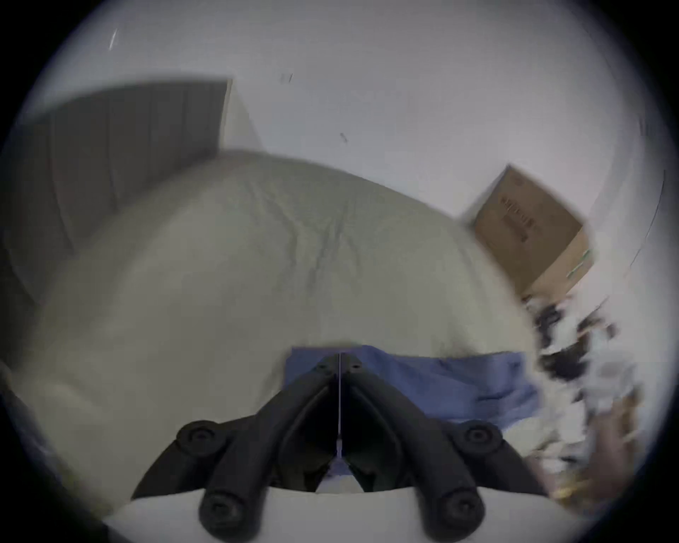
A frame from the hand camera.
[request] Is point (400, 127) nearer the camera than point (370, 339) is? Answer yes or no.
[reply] No
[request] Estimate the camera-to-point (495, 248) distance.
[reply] Approx. 90.5 cm
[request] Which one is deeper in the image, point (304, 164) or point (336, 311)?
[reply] Point (304, 164)
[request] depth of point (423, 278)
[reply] Approx. 47.3 cm
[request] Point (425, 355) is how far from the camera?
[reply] Approx. 31.4 cm
